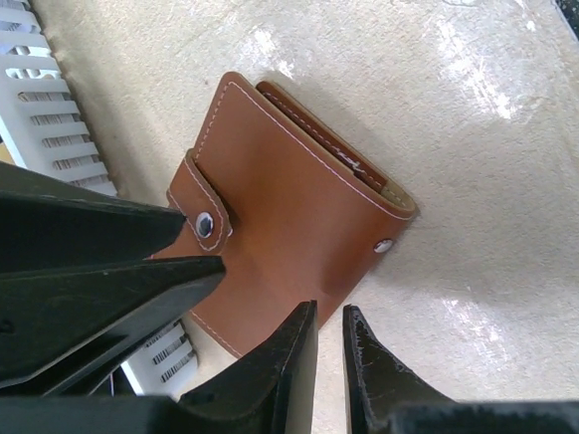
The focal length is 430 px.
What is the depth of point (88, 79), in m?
0.189
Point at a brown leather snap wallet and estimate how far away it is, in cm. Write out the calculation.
Pixel: (293, 208)
Edge pixels: (183, 160), (346, 294)
Span in the image = sqrt((346 - 183)^2 + (294 - 160)^2) = 211 px
True span: about 7.8 cm
Distance from the camera = focal length * true span / span in the image = 430 * 7.8 / 211 = 15.9 cm
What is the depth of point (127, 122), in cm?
18.9
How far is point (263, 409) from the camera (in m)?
0.063
